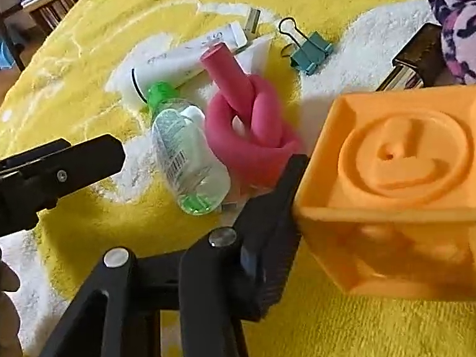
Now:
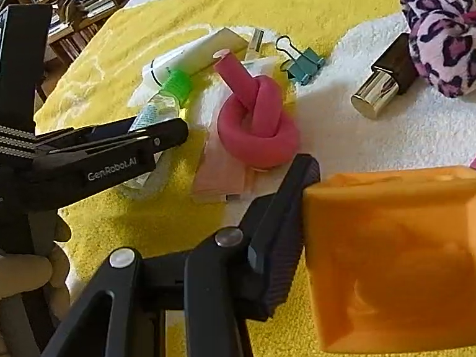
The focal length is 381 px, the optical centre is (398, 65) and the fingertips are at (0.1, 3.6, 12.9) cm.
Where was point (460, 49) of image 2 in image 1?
out of view
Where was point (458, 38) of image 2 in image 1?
out of view
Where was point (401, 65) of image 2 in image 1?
[427, 60]
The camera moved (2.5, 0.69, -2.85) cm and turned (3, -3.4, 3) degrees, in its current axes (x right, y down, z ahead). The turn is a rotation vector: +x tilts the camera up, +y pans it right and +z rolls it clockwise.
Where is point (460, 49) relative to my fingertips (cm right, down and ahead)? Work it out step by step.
In image 1: out of view, so can't triangulate
Depth ~ 19.5 cm
Right of the camera = (x - centre x) * depth / focal length = (460 - 398) * 19.5 / 381 = 3.2 cm
Down from the camera = (y - centre y) * depth / focal length = (49 - 65) * 19.5 / 381 = -0.8 cm
Offset = (right, down, depth) - fingertips = (3.2, -0.8, 19.5) - (0.1, 3.6, 12.9) = (3.1, -4.4, 6.6) cm
Is that point where the fingertips would close? no
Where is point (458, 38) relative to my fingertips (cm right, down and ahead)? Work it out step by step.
In image 1: out of view, so can't triangulate
Depth ~ 19.7 cm
Right of the camera = (x - centre x) * depth / focal length = (458 - 398) * 19.7 / 381 = 3.1 cm
Down from the camera = (y - centre y) * depth / focal length = (38 - 65) * 19.7 / 381 = -1.4 cm
Offset = (right, down, depth) - fingertips = (3.1, -1.4, 19.7) - (0.1, 3.6, 12.9) = (3.0, -5.0, 6.8) cm
Is that point where the fingertips would close? no
